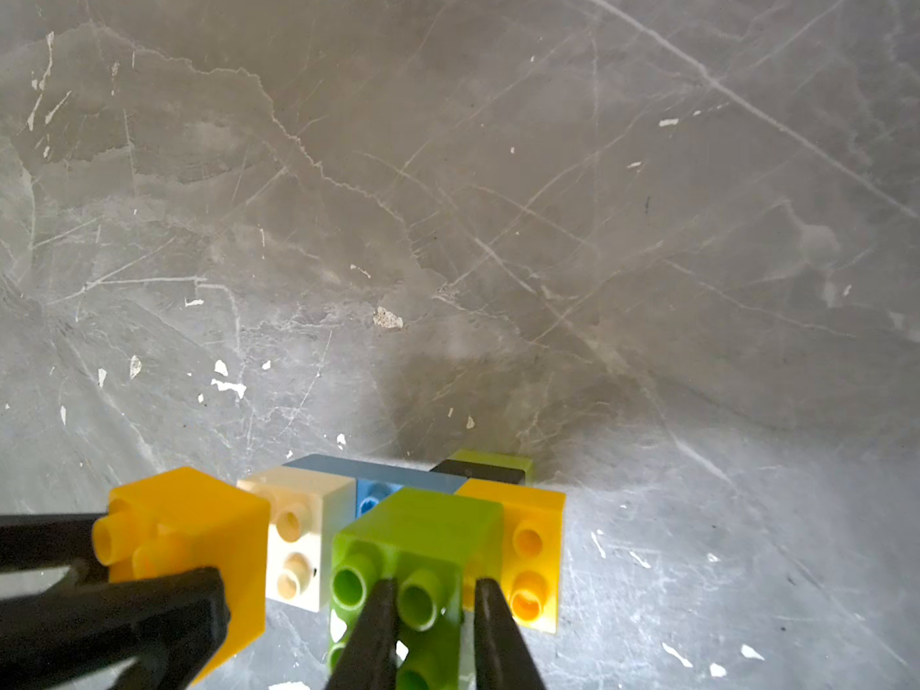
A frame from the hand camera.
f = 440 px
left or right from the jaws to the yellow brick at (179, 522) = left
the lime green brick at (425, 541) alignment move from the gripper axis (cm; count right and up as positive) = [-0.2, 1.4]
the yellow brick at (179, 522) forward separation from the jaw tips along the tool axis (cm) = 0.6
Wrist camera up/down from the gripper axis toward the yellow brick at (179, 522) = up
